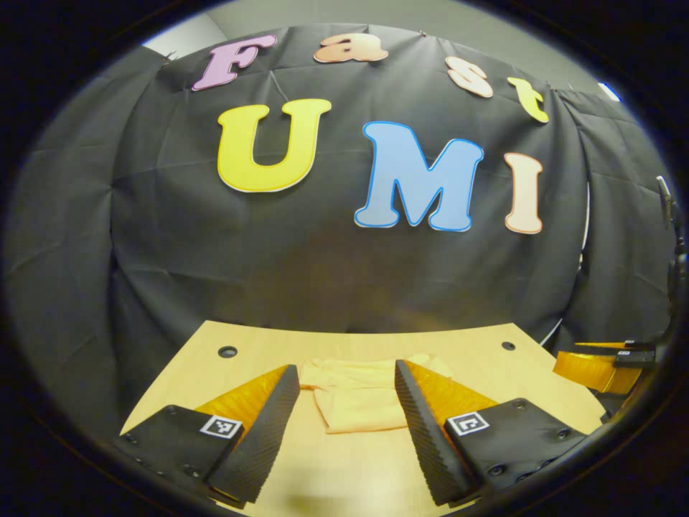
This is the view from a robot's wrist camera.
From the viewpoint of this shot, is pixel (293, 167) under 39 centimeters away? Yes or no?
no
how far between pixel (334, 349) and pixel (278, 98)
82.4 centimeters
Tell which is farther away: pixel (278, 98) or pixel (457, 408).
pixel (278, 98)
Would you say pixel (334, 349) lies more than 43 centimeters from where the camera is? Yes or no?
yes
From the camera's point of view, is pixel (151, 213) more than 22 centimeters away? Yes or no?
yes
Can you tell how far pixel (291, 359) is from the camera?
53.8 centimeters
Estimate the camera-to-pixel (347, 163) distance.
54.5 centimeters
